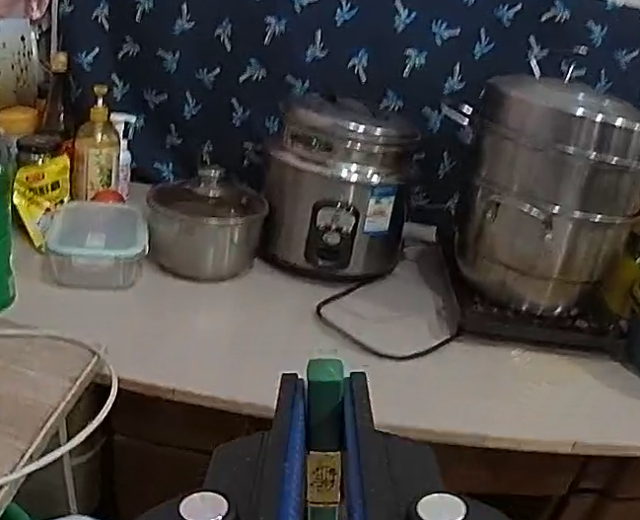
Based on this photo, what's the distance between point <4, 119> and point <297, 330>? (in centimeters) Roughly 63.0 cm
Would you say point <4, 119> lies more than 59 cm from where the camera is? Yep
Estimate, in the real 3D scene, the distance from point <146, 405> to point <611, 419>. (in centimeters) Roughly 63.3 cm
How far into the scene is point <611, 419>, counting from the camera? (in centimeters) Roughly 71.1 cm
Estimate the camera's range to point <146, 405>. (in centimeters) Roughly 81.6 cm
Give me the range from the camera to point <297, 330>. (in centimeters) Roughly 81.5 cm
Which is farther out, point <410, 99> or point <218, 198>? Point <410, 99>
